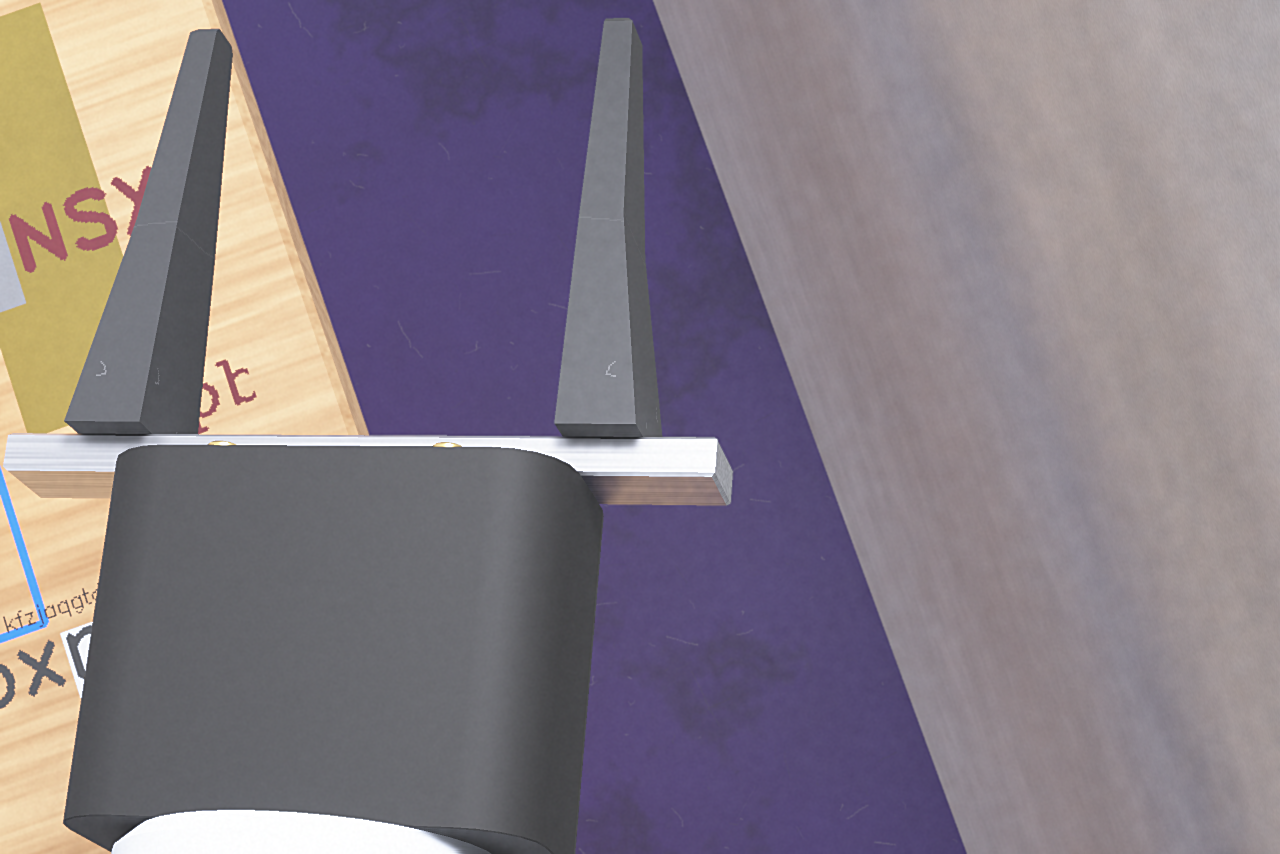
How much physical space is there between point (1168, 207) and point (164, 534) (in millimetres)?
161

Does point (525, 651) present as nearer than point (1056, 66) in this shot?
Yes

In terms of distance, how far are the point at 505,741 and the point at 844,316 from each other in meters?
0.635

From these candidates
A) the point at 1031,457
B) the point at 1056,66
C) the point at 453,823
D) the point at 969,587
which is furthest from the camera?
the point at 969,587

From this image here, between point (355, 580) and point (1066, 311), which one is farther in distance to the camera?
point (1066, 311)

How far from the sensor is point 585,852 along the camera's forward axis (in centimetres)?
134.4

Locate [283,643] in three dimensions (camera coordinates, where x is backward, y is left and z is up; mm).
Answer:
(-385, 50, -30)

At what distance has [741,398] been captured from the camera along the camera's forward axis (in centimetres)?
137.6

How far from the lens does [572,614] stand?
393mm

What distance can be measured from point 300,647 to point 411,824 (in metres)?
0.031

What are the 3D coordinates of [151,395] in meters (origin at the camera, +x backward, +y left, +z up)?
(-0.414, 0.073, 0.005)

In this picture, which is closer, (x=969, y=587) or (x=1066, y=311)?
(x=1066, y=311)

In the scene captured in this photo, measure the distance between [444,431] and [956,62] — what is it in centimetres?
83.0

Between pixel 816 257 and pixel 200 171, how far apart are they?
23.92 inches

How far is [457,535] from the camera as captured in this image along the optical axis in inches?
15.17

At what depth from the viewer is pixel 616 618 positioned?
1361 mm

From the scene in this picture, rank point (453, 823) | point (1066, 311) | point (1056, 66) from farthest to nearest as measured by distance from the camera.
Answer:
point (1066, 311) → point (1056, 66) → point (453, 823)

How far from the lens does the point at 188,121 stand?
17.01 inches

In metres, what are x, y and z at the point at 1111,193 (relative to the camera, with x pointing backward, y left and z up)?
(-0.464, -0.079, 0.039)

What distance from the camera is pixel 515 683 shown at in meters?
0.378

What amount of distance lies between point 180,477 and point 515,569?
0.052 meters

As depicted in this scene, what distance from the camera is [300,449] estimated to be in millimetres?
395

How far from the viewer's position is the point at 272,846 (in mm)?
364
